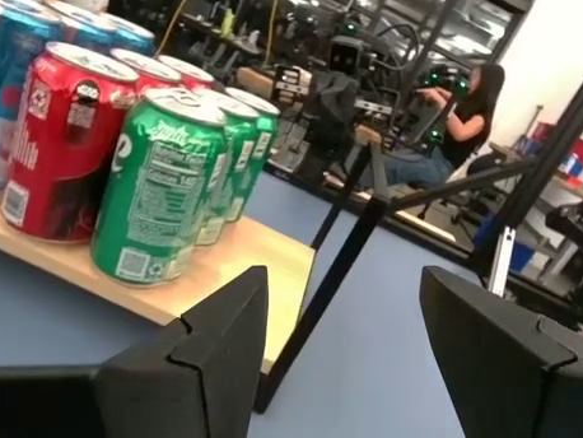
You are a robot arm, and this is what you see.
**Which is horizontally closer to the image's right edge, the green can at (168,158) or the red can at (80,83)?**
The green can

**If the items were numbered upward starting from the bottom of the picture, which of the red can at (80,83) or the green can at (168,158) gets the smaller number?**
The green can

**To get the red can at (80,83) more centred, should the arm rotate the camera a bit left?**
Yes

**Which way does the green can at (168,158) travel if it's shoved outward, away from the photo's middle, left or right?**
Left

